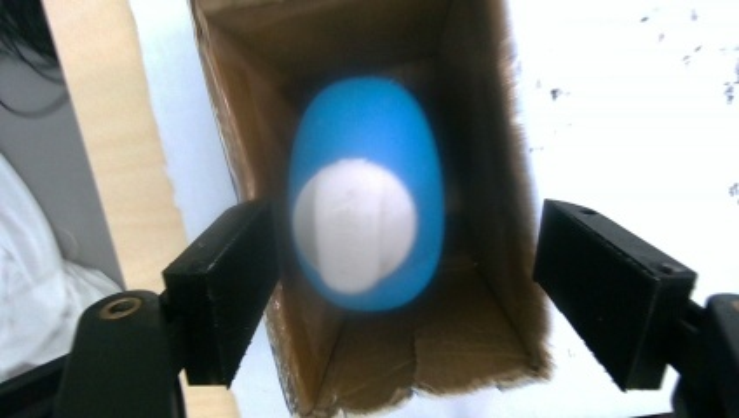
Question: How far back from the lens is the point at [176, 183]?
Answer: It's about 0.313 m away.

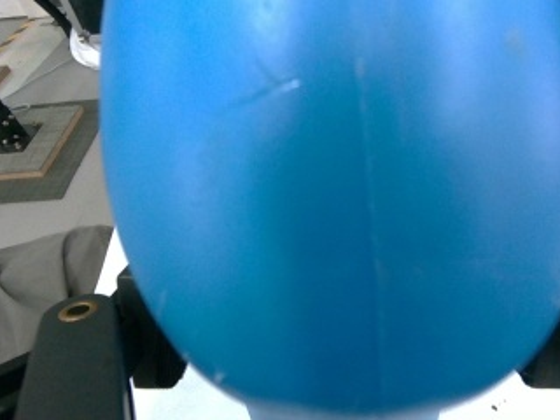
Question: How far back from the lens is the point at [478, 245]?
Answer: It's about 0.049 m away.

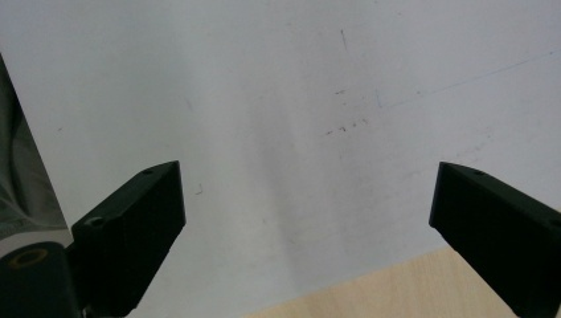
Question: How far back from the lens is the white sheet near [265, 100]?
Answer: It's about 0.215 m away.

